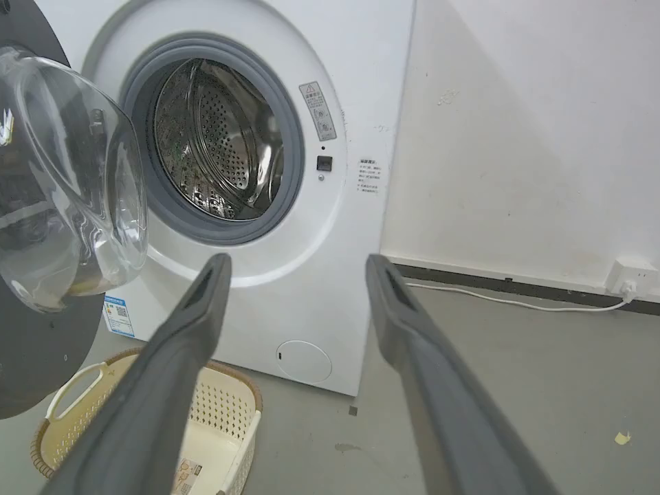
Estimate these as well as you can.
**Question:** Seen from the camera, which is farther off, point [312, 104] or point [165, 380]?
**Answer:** Point [312, 104].

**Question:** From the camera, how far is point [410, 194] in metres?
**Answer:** Approximately 1.037 m.

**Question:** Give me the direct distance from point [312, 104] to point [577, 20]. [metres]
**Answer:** Approximately 0.718 m.

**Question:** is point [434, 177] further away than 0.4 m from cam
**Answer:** Yes.

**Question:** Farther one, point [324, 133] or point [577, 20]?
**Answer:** Point [577, 20].

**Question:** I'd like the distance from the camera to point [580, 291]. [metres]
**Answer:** Approximately 1.050 m.

